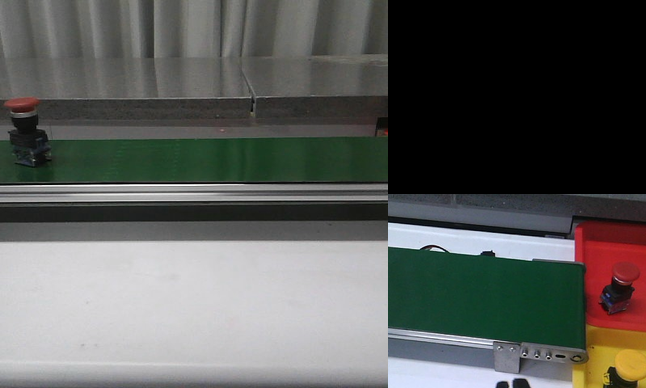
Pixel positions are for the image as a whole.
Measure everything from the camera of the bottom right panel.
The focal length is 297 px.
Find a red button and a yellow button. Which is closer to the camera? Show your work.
Red button: at (620, 283), depth ≈ 41.8 cm
Yellow button: at (628, 373), depth ≈ 32.2 cm
Comparison: 32.2 < 41.8
Closer to the camera: yellow button
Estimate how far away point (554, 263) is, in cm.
43.5
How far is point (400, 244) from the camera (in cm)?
57.0
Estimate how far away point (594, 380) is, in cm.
39.6
